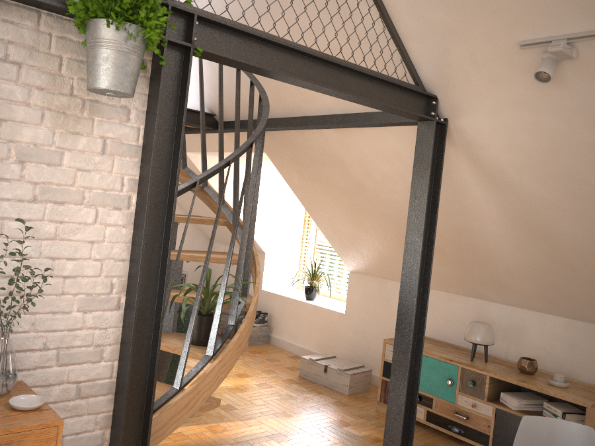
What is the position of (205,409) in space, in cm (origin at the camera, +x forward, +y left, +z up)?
(304, 47, -96)

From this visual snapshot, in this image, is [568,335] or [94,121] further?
[568,335]

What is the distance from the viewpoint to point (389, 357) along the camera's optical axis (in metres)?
5.21

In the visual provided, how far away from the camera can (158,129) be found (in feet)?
8.06

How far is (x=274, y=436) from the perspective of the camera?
4.42 m

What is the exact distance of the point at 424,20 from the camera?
325 cm

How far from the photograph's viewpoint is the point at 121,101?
2.37 m

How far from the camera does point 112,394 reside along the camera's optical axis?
248 cm

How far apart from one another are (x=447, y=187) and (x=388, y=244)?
1262 millimetres

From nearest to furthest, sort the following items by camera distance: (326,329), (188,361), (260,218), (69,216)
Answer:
(69,216), (188,361), (326,329), (260,218)

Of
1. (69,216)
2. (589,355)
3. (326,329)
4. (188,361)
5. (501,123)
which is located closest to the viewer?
(69,216)

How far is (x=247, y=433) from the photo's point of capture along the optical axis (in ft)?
14.5

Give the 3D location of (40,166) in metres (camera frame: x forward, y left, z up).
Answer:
(2.19, 0.97, 0.21)

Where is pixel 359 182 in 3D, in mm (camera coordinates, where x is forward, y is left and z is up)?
(4926, -518, 340)

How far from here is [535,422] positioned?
2820 mm

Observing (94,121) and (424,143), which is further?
(424,143)

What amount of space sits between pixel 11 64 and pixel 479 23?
7.46 feet

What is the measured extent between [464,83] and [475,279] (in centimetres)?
214

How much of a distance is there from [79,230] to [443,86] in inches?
91.1

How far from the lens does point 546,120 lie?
3.31 m

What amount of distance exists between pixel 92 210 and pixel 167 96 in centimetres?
57

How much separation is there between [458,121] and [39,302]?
2.66 meters

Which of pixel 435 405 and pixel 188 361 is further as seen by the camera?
pixel 188 361
